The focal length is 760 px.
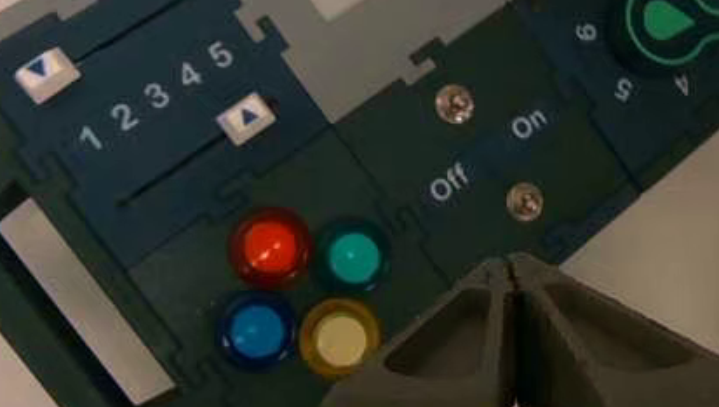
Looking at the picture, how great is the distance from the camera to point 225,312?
315 millimetres

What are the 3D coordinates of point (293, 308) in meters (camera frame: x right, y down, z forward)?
(-0.026, 0.043, 0.323)

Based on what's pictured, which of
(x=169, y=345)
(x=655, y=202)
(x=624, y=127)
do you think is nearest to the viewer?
(x=169, y=345)

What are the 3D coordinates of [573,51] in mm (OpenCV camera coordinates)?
(101, -72, 343)

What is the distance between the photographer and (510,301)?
117 mm

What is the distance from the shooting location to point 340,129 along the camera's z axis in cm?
32.8

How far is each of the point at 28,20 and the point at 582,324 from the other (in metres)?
0.280

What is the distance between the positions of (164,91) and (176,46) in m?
0.020

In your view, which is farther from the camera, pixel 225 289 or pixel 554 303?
pixel 225 289

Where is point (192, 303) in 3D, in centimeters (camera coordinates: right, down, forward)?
(-6.5, 4.0, 31.6)

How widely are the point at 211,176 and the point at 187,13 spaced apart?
0.069 m

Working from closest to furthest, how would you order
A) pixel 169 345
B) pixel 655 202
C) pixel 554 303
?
pixel 554 303
pixel 169 345
pixel 655 202

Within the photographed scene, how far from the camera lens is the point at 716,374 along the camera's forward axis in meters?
0.082

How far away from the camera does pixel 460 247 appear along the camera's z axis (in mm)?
333

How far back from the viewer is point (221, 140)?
1.054 feet

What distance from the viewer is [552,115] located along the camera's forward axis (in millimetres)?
341

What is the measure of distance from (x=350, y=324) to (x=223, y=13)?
141 mm

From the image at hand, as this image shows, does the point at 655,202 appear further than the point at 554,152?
Yes

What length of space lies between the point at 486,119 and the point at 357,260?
8.6 centimetres

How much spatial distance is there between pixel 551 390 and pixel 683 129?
28.2cm

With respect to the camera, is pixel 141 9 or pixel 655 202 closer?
pixel 141 9

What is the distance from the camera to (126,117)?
12.44 inches

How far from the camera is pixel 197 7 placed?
32.2 cm
